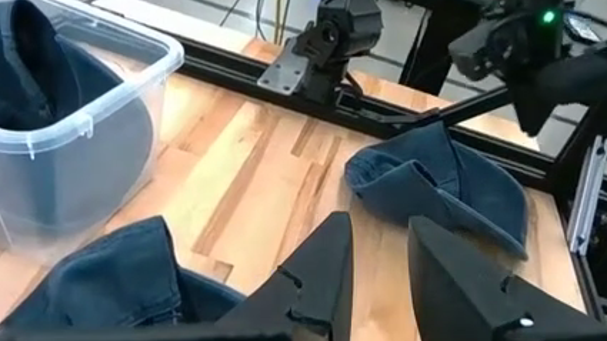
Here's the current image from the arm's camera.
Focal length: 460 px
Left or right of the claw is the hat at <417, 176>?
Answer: right
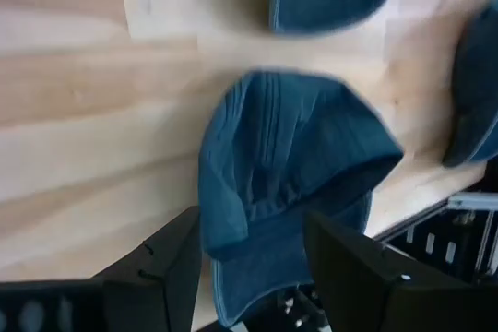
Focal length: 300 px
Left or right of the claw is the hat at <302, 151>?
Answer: right
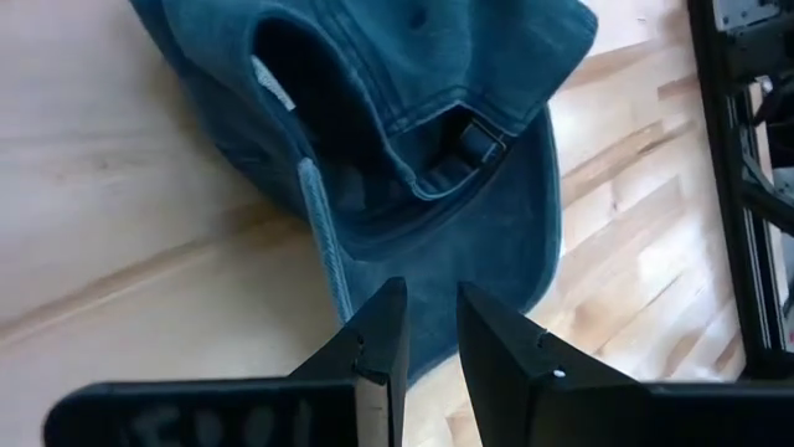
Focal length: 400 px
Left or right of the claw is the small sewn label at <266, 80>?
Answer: left
